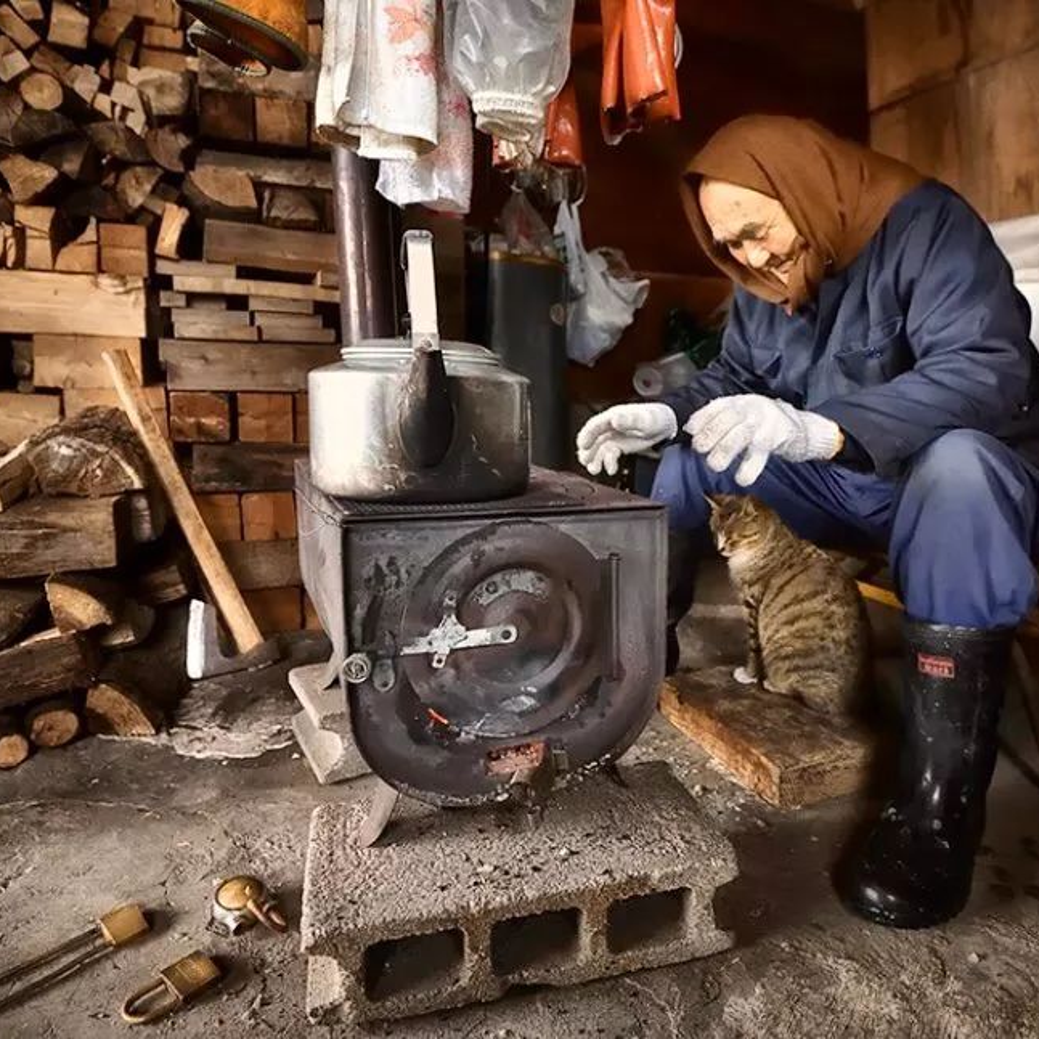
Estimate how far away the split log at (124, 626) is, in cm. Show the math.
Edge pixels: (143, 602), (110, 649)
True size ≈ 16.5 cm
Size in pixels = √((143 - 110)² + (649 - 602)²) = 57 px
Focal length ≈ 840 px
Depth = focal length × true size / size in pixels = 840 × 16.5 / 57 = 243.2 cm
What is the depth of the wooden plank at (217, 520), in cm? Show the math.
Edge pixels: (221, 493), (221, 543)
True size ≈ 16.4 cm
Size in pixels = 543 - 493 = 50 px
Depth = focal length × true size / size in pixels = 840 × 16.4 / 50 = 275.5 cm
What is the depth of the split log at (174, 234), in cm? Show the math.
Edge pixels: (178, 205), (163, 258)
True size ≈ 17.5 cm
Size in pixels = √((178 - 163)² + (258 - 205)²) = 55 px
Depth = focal length × true size / size in pixels = 840 × 17.5 / 55 = 267.3 cm
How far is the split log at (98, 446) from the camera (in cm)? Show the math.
Edge pixels: (27, 456), (148, 456)
True size ≈ 34.4 cm
Size in pixels = 148 - 27 = 121 px
Depth = focal length × true size / size in pixels = 840 × 34.4 / 121 = 238.8 cm
